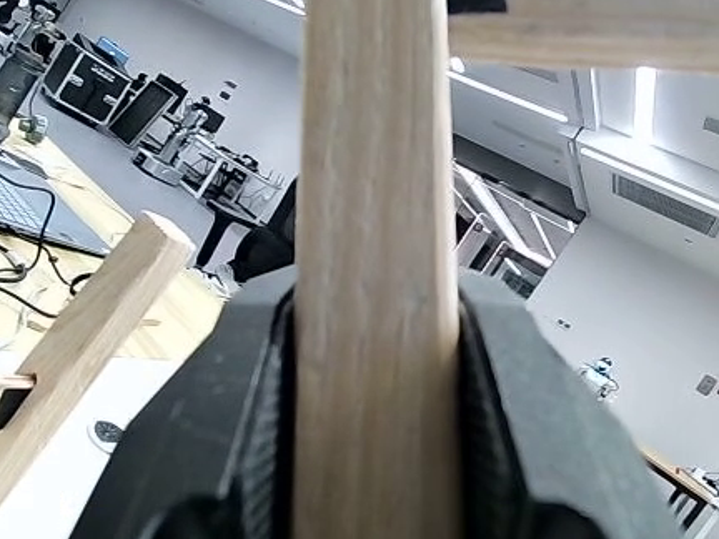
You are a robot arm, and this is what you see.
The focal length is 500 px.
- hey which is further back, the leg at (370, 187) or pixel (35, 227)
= pixel (35, 227)
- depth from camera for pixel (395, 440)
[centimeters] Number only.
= 6.8
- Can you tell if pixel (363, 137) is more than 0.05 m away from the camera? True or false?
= true
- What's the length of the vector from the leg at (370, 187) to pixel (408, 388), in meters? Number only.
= 0.030
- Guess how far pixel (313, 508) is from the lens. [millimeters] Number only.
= 67
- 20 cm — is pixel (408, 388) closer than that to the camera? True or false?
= true
